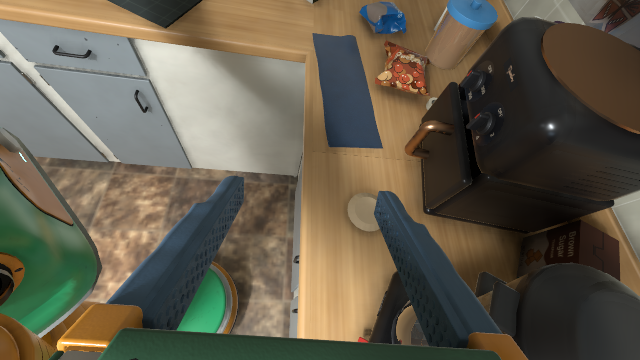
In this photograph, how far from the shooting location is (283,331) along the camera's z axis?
1.244m

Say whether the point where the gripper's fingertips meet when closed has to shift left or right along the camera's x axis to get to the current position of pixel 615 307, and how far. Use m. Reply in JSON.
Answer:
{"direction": "right", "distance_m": 0.228}

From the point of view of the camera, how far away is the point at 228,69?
0.890 meters

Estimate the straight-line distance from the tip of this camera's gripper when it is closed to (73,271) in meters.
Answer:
0.237

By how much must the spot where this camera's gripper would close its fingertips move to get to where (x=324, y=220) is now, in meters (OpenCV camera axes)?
(0.015, 0.072, 0.384)

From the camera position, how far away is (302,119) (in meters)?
1.114

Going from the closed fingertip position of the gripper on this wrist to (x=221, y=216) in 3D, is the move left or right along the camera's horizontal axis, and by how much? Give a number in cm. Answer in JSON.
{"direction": "left", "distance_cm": 3.9}

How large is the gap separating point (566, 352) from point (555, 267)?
70 millimetres

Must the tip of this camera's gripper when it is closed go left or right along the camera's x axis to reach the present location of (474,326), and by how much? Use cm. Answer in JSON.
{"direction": "right", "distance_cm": 5.0}

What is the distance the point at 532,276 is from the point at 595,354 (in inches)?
2.32

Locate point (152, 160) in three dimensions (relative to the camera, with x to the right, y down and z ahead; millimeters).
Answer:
(-840, -98, 1370)

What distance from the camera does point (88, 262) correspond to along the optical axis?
264 millimetres

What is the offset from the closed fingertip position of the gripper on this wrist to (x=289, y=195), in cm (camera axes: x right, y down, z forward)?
(-16.8, 7.8, 138.2)

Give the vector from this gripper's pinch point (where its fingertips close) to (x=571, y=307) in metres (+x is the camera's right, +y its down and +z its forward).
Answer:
(0.192, 0.085, 0.035)

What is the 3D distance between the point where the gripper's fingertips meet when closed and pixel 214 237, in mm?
68

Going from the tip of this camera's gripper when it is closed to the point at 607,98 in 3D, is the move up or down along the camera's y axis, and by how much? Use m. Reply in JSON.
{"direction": "up", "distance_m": 0.114}

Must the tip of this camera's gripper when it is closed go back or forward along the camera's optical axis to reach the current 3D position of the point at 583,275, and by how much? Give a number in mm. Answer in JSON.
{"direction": "forward", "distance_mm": 58}

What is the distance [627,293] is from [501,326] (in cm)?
10.6

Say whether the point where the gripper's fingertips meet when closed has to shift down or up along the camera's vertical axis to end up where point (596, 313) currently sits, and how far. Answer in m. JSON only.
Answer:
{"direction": "down", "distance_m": 0.088}

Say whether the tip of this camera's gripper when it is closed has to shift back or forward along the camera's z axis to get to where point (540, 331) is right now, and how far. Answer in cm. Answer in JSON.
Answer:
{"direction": "forward", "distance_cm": 3.2}
